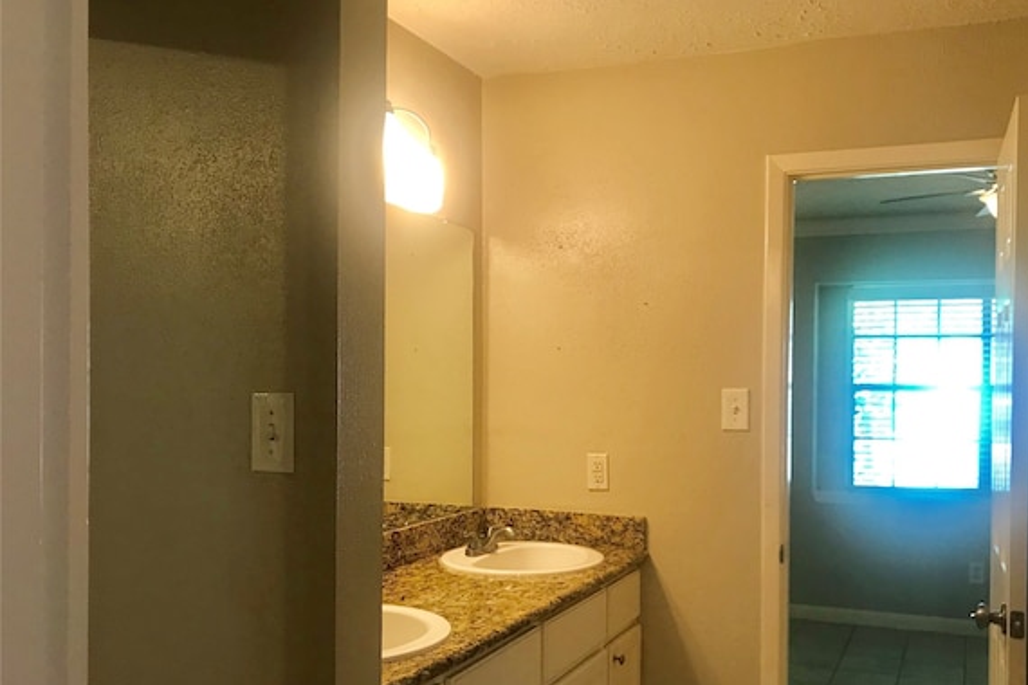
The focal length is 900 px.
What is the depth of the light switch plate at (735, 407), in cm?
259.0
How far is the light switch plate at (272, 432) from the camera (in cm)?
123.2
